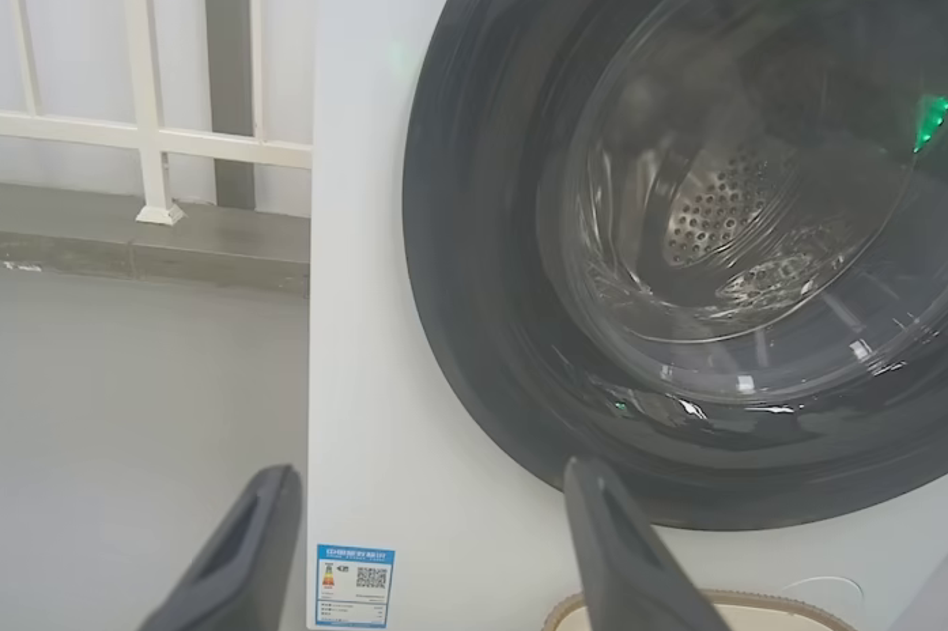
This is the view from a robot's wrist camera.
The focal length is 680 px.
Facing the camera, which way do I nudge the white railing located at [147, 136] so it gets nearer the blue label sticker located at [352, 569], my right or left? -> Left
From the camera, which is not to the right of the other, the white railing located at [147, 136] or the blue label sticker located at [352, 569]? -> The white railing
